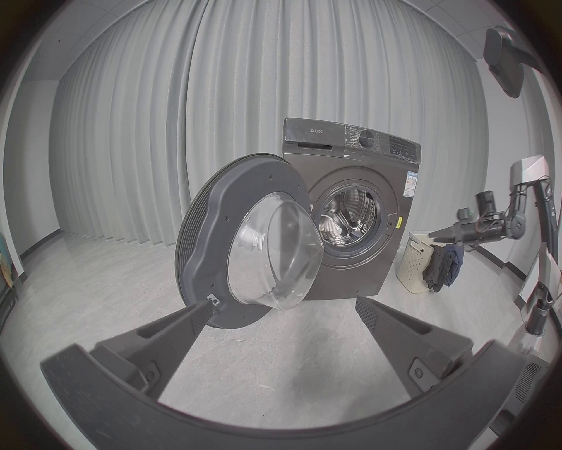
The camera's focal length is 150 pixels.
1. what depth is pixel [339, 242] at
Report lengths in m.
The camera is 0.742 m from pixel [339, 242].
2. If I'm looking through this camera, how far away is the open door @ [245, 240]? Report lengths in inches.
That's 10.6 in.
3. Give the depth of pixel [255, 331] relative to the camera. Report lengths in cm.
About 59.3 cm from the camera.
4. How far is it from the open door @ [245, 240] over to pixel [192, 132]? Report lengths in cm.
Just about 107.1 cm.
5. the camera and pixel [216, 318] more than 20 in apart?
No
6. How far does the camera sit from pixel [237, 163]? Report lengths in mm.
The depth is 254 mm.
